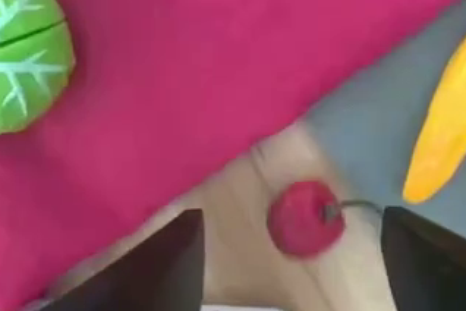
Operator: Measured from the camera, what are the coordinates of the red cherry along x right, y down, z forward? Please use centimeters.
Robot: [1.6, 2.1, 14.4]
